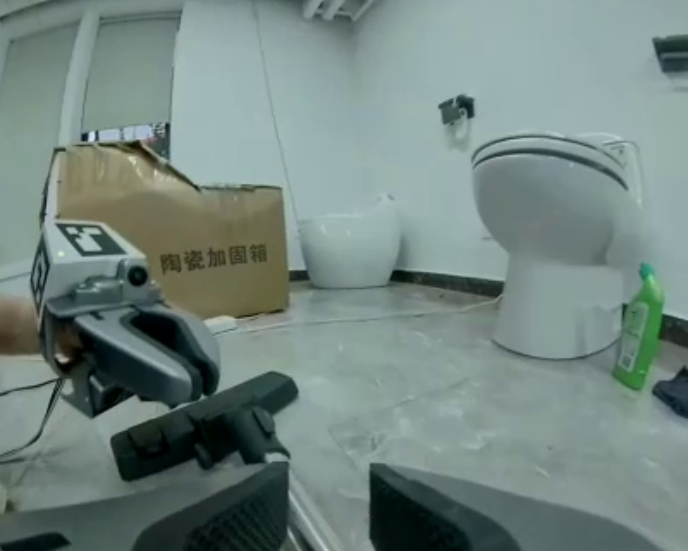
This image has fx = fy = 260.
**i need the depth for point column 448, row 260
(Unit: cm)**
159.9 centimetres

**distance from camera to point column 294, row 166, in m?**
2.091 metres

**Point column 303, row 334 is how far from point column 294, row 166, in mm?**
1775 millimetres

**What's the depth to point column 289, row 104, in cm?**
204.4 centimetres

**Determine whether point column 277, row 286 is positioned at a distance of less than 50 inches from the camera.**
Yes

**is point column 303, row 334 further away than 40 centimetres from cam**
Yes

